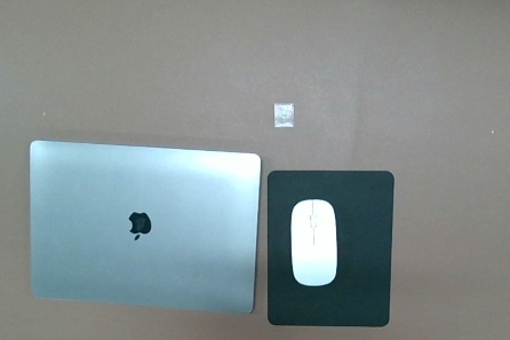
Prompt: Should a gripper that must stay clear of the mouse avoid moving right from the laptop, as seen by the camera?
Response: Yes

Prompt: Which would be the incorrect pick if the instruction was 'take the one on the left in this view', the mouse or the laptop?
Response: The mouse

Prompt: Comparing the mouse with the laptop, is it an error to call the mouse the smaller one?
Response: No

